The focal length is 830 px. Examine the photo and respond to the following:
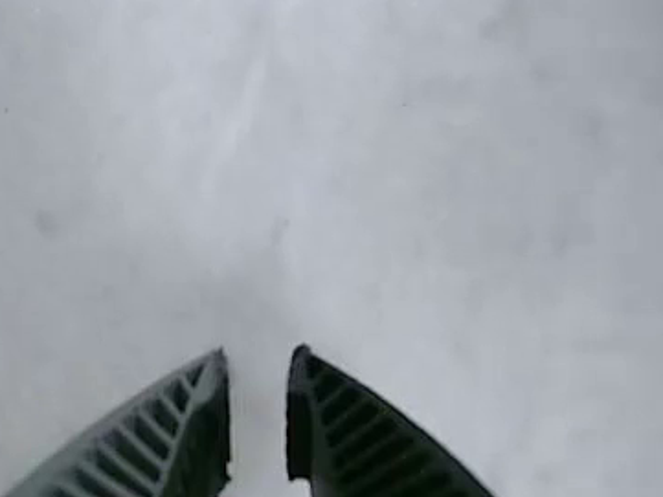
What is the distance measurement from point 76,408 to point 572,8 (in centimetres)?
12.5

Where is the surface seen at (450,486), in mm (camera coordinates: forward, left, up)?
(102, -14, -29)

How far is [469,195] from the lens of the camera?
0.524 ft

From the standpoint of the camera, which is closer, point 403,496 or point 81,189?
point 403,496

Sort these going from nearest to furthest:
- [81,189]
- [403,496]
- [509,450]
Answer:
[403,496]
[509,450]
[81,189]

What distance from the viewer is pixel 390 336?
0.518 ft

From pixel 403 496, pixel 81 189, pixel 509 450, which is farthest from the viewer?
pixel 81 189

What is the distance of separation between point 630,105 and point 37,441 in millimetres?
132

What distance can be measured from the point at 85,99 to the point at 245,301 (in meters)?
0.058

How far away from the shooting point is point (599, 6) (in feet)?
0.529

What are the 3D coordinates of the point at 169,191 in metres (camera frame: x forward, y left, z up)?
(0.170, 0.033, 0.012)

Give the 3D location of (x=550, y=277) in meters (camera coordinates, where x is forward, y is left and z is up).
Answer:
(0.155, -0.040, -0.005)

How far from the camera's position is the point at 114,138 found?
0.569ft

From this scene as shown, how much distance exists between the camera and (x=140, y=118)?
173 millimetres

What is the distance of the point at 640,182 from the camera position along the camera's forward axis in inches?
6.11

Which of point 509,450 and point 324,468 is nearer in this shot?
point 324,468

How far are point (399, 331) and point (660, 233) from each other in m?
0.049

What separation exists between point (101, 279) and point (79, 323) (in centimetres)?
1.0

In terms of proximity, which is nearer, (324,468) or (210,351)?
(324,468)

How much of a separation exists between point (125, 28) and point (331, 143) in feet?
0.176

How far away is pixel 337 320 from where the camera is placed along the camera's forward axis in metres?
0.160

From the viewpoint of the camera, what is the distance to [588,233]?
15.5cm

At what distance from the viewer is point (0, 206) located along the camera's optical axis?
175 millimetres
